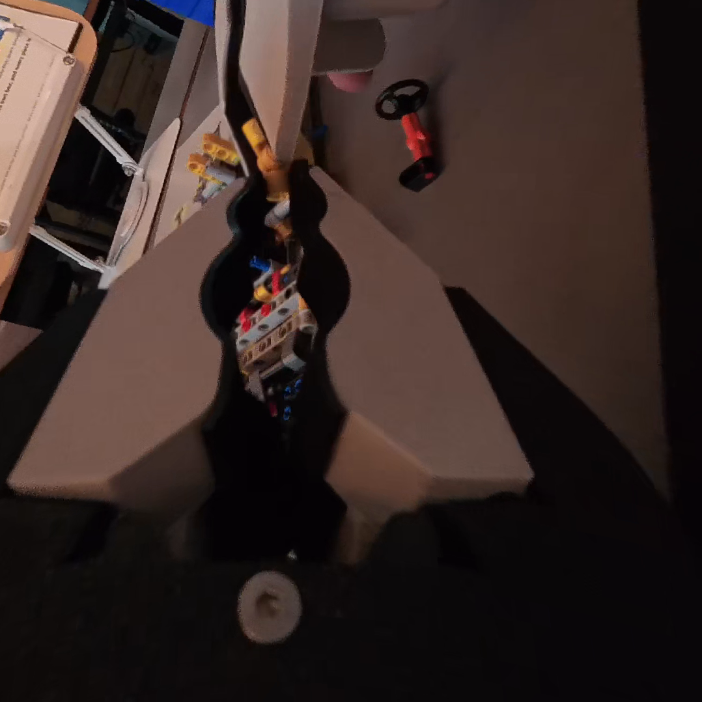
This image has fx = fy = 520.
straight-line distance the spot at pixel (100,665) to the spot at pixel (691,282) (centimeters) = 12
nearer the camera, the spot at pixel (9,397) or the spot at pixel (619,213) = spot at pixel (9,397)
farther target (the spot at pixel (631,518), the spot at pixel (262,68)) = spot at pixel (262,68)
the spot at pixel (691,282) vs the spot at pixel (100,665) closest = spot at pixel (100,665)
d(the spot at pixel (262,68), the spot at pixel (619,213)) (centimeters) = 10
